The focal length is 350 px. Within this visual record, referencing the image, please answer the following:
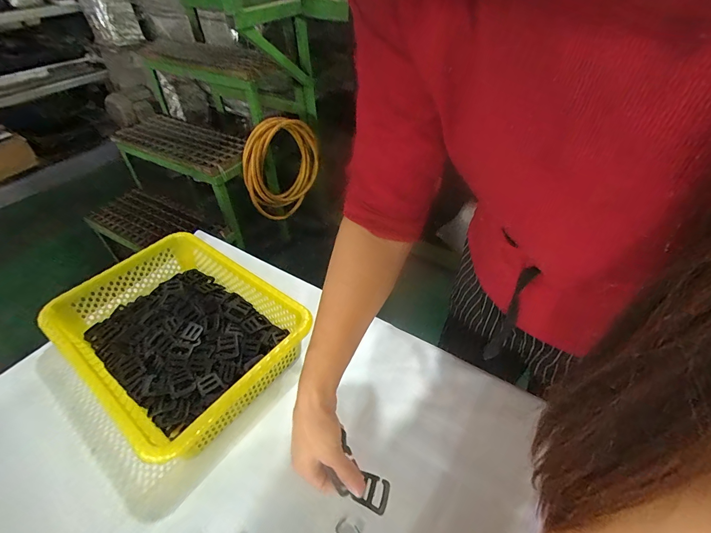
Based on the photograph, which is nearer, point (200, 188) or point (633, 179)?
point (633, 179)

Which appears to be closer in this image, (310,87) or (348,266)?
(348,266)

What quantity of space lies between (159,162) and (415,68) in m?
1.553

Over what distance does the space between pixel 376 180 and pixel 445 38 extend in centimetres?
13.5

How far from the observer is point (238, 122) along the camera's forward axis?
2.380m

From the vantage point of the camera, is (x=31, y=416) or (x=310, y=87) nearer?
(x=31, y=416)

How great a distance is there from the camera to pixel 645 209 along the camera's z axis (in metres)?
0.180

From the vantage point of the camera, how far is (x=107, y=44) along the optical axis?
76.59 inches

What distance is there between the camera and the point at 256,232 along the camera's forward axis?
171.0 cm

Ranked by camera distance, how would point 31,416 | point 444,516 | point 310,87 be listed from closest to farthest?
point 444,516 < point 31,416 < point 310,87

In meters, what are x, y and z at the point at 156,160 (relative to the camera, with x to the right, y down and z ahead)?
(-0.824, -0.442, 1.468)

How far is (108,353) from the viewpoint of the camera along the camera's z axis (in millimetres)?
548

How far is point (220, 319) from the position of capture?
582 millimetres

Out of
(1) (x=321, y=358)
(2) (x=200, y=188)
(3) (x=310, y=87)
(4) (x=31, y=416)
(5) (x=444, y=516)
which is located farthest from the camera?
(2) (x=200, y=188)

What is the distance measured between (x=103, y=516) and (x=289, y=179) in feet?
7.343

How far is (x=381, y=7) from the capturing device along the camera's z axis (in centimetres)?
20.2

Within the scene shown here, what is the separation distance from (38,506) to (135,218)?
4.513ft

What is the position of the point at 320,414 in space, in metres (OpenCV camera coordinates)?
(-0.035, 0.148, 0.355)

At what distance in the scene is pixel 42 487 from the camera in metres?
0.438

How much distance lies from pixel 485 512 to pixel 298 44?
57.71 inches

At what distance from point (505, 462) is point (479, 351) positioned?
0.207 m

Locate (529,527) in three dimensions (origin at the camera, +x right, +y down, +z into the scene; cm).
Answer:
(19.6, 29.4, 39.9)

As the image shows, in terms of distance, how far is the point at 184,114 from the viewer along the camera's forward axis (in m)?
2.048
